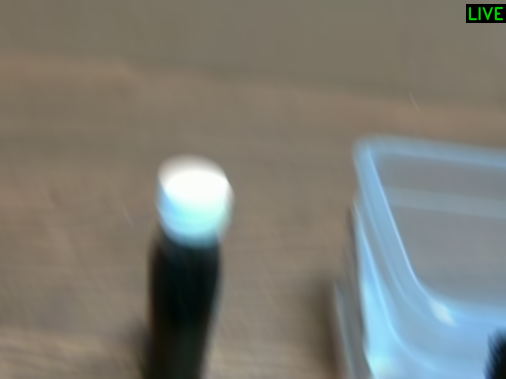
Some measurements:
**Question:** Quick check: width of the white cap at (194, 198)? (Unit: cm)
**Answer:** 2.8 cm

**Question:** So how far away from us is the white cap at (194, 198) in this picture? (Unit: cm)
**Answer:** 22.2 cm

